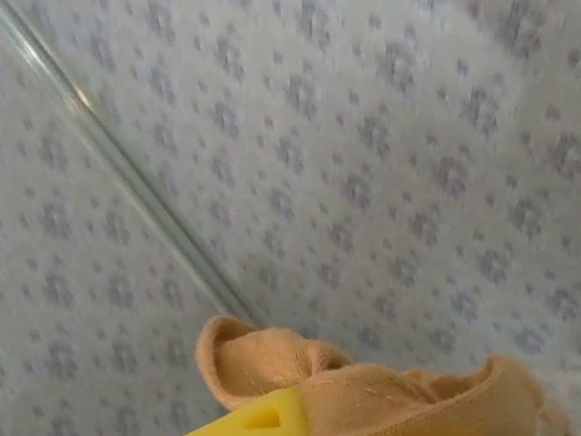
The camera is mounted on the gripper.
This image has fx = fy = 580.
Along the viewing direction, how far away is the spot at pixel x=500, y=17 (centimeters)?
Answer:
45.3
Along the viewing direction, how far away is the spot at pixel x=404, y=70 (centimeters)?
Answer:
52.5
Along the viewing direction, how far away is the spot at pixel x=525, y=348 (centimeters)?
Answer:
71.1
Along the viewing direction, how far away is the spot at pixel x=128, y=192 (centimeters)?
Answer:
81.0
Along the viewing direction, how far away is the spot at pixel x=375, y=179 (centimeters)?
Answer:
63.4
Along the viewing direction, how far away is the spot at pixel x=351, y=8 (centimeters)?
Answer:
50.7
